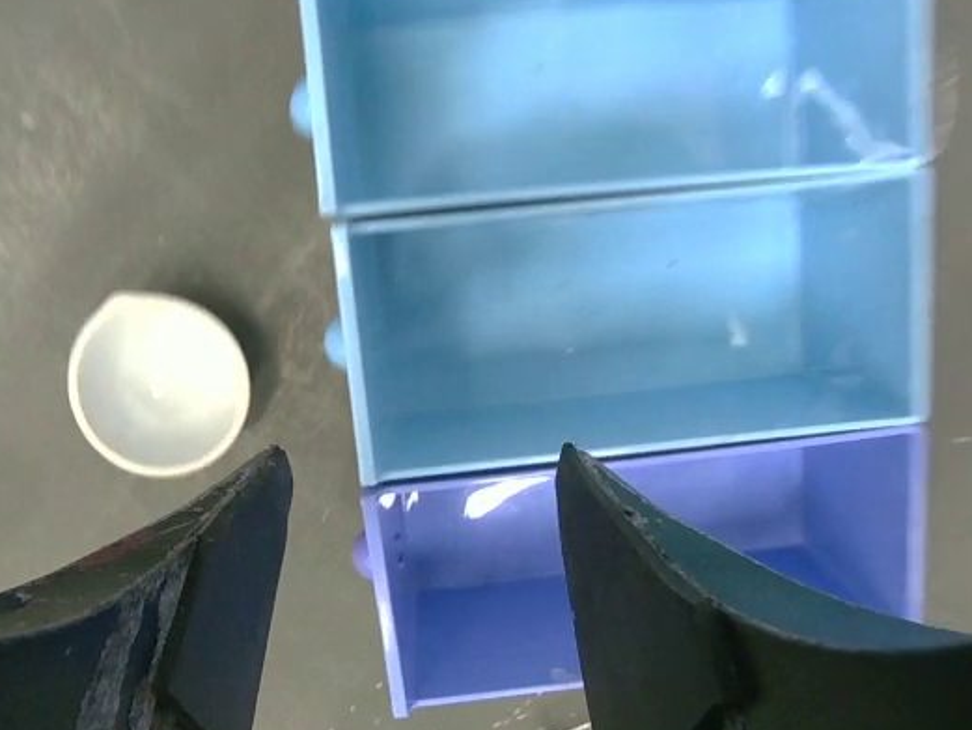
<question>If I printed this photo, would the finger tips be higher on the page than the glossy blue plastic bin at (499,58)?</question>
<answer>No.</answer>
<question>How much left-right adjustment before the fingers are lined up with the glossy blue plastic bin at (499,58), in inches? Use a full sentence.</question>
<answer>Centering the tool tip on the glossy blue plastic bin at (499,58) calls for a sideways translation of 1.0 in to the right.</answer>
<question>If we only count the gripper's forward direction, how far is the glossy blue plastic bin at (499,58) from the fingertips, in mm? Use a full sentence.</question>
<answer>The approach depth from the fingertips to the glossy blue plastic bin at (499,58) is about 174 mm.</answer>
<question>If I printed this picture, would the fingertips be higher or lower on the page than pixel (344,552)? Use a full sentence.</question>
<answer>The fingertips are higher in the picture.</answer>
